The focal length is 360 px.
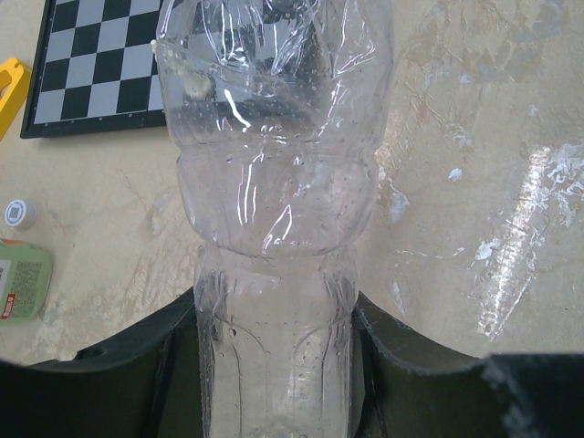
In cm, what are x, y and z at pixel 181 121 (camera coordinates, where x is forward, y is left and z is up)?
(8.6, 2.8, 2.4)

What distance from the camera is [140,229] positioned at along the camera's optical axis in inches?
13.12

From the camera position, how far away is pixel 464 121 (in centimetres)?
26.8

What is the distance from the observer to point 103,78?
353 mm

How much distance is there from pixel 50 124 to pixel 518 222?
43.7 cm

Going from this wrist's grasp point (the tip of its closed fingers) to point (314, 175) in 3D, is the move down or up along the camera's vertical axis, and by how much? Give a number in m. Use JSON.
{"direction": "up", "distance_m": 0.035}

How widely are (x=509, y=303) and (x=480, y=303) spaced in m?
0.02

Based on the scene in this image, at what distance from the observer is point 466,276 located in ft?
0.82

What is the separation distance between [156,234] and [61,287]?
4.63 inches

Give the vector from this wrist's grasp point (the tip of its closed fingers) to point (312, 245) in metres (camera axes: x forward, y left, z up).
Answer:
(-0.065, -0.012, 0.019)

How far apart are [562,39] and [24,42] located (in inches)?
22.14

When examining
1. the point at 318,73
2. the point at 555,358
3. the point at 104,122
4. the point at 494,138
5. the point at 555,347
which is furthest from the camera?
the point at 104,122

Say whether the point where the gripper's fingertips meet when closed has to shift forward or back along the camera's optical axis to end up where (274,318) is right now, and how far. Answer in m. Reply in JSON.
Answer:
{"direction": "back", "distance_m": 0.064}

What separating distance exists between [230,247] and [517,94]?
0.27 m

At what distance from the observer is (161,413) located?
7.4 centimetres

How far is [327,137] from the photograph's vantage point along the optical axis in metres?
0.08

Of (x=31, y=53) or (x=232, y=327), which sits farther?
(x=31, y=53)

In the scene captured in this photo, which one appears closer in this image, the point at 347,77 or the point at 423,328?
the point at 347,77

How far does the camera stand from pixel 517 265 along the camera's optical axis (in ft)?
0.79

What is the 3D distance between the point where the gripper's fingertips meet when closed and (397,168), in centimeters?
16.7

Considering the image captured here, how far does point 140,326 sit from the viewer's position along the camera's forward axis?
0.09 meters

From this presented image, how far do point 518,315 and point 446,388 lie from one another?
0.772ft

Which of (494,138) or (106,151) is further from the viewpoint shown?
(106,151)

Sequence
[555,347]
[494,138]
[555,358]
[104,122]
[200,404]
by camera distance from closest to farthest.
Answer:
[555,358] → [200,404] → [555,347] → [494,138] → [104,122]

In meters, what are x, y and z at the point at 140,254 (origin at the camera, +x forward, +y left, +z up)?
(0.328, 0.145, -0.030)

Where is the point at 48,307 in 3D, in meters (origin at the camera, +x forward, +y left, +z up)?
(0.348, 0.246, -0.084)

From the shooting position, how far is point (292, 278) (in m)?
0.08
